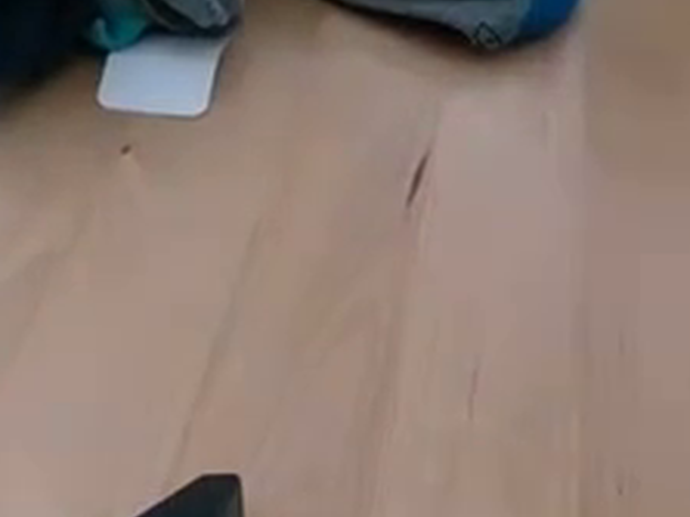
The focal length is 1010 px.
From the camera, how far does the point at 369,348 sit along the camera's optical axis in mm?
263

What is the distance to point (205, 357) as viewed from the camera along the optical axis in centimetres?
25.9

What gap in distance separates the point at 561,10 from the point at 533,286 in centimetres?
14.1

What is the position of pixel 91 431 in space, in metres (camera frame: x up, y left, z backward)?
(-0.042, 0.061, -0.241)

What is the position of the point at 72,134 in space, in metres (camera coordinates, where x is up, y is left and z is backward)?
(0.038, 0.085, -0.324)

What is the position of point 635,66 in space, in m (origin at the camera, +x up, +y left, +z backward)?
(0.069, -0.105, -0.367)

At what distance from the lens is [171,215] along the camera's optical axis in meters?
0.298

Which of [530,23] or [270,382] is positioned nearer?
[270,382]

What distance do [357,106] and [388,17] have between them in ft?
0.191

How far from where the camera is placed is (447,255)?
291 millimetres

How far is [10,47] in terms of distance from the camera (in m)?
0.335

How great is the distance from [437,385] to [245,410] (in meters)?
0.049

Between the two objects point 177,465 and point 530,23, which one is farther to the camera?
point 530,23

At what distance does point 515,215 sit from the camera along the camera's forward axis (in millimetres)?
304

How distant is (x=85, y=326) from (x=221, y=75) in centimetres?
11.9

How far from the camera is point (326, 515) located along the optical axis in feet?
0.740

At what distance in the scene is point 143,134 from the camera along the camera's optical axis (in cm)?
32.6

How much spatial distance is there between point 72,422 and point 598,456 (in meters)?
0.128

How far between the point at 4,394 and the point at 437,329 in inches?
4.38

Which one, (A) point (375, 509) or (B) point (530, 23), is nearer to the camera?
(A) point (375, 509)

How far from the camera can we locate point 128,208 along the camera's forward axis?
299 millimetres
